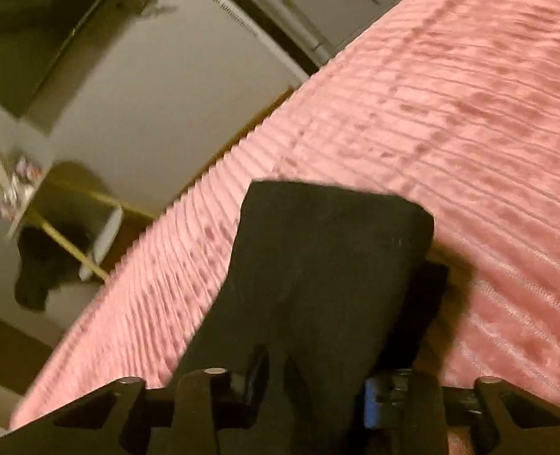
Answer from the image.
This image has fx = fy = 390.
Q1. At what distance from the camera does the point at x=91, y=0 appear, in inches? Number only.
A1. 48.3

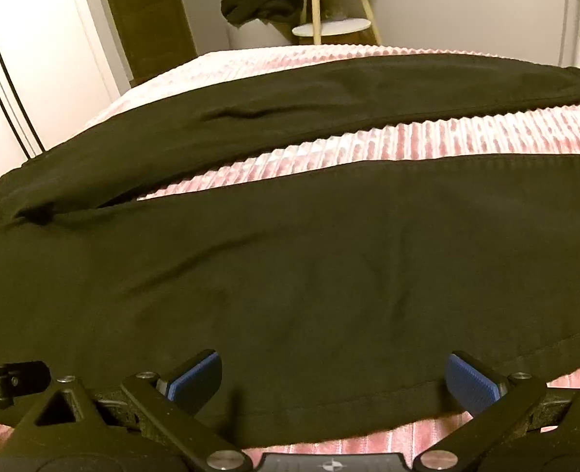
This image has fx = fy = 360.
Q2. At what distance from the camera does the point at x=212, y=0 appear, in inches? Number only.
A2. 78.0

